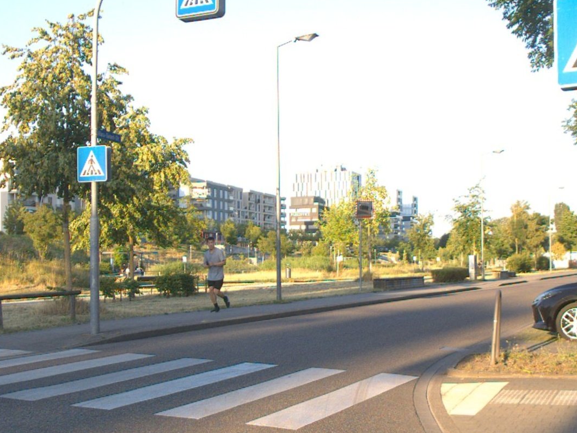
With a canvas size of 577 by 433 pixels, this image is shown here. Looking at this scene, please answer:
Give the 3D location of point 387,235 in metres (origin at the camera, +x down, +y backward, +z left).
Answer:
(1.01, -50.61, -5.59)

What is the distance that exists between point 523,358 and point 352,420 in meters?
4.55

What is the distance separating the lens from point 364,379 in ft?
35.8

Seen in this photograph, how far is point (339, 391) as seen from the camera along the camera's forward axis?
9965 mm

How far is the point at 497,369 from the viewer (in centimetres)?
1127

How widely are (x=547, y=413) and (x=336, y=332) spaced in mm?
9069

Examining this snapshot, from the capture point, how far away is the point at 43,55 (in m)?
19.8

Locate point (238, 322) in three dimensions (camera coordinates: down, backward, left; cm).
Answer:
(219, -1902, 108)

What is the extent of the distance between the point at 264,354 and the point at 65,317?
677 centimetres

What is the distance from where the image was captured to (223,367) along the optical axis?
464 inches

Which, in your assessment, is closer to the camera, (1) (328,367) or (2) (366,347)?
(1) (328,367)

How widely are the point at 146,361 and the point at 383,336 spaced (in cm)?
583

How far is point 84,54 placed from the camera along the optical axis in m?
20.1

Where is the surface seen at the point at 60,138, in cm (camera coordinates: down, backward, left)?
(-168, -1950, 511)

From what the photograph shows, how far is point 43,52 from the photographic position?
19.7m

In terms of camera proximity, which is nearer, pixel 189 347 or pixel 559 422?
pixel 559 422

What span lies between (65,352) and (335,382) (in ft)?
15.3

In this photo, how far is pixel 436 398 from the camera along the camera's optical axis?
9.73 m

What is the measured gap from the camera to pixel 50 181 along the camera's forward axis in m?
19.0

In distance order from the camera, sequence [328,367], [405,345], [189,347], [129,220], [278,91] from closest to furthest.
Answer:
[328,367], [189,347], [405,345], [278,91], [129,220]

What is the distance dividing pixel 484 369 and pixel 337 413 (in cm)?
346

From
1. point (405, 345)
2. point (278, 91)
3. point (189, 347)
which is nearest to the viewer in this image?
point (189, 347)
